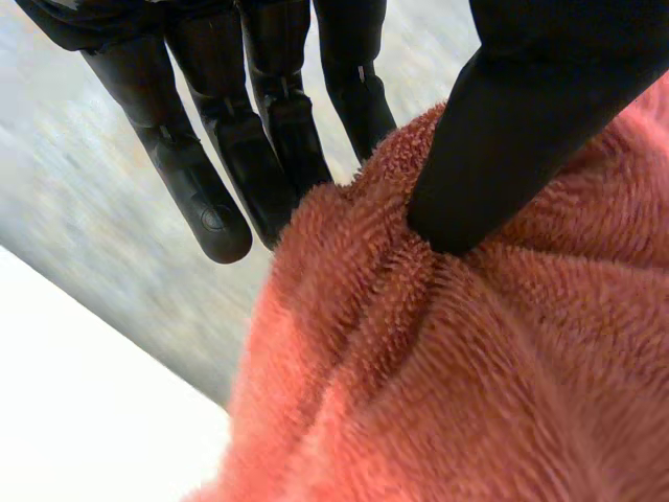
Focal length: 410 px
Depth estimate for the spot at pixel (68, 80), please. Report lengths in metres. The depth is 0.465 metres.
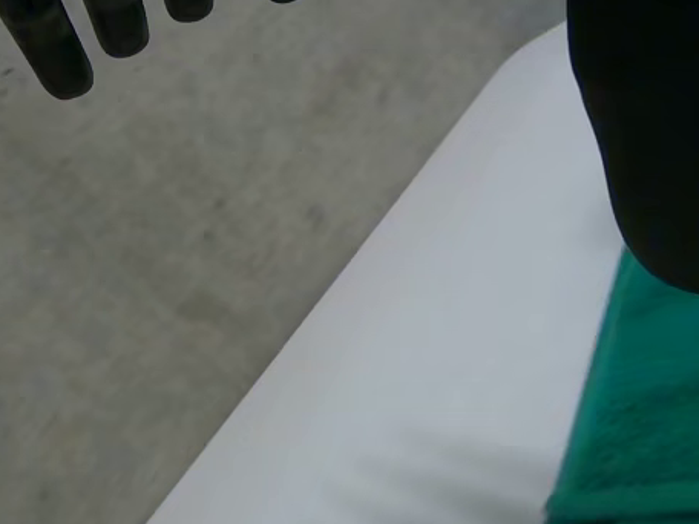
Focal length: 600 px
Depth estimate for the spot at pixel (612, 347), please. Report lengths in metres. The depth is 0.313 metres.
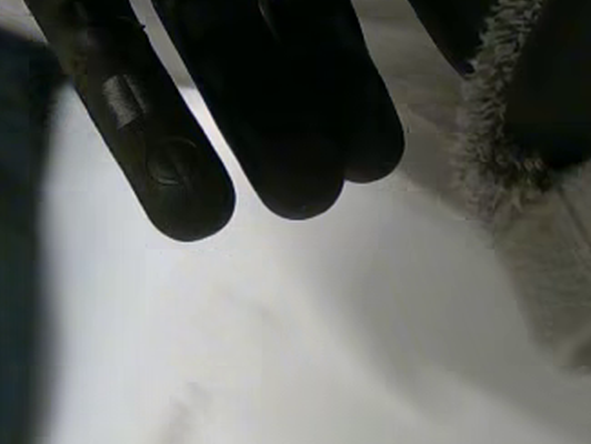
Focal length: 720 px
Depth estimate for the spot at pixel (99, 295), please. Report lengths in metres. The depth is 0.317 metres.
